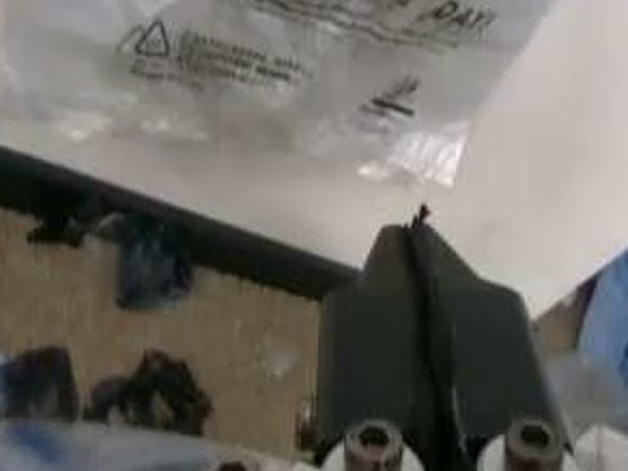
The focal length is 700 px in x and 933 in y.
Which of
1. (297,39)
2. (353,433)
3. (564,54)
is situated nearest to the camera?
(353,433)

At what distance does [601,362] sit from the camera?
89.8 cm

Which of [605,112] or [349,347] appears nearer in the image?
[349,347]

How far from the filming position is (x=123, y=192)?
569 millimetres

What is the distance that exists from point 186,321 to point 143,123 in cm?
24.2

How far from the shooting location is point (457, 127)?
1.687ft

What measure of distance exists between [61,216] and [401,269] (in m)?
0.49

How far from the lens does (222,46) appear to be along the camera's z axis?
382 mm

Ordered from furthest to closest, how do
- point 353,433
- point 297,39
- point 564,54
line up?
point 564,54 > point 297,39 > point 353,433

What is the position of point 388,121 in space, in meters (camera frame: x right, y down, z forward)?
(0.052, -0.059, 0.487)

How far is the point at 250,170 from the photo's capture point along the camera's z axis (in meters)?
0.57

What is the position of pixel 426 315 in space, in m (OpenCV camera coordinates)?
(0.019, 0.010, 0.116)

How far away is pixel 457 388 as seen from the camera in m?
0.10

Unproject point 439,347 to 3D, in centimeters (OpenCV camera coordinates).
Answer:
(2.0, 1.3, 10.8)

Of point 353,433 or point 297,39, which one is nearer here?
point 353,433

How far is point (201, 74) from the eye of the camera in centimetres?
38.8

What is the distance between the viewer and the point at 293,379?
66.7 cm

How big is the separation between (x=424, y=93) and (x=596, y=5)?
0.13 metres

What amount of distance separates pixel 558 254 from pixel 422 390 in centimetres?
66.6

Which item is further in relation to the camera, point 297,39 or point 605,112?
point 605,112

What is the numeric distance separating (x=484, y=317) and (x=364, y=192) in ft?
1.61

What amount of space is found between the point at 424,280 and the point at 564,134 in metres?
0.51

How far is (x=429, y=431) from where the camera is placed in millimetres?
98
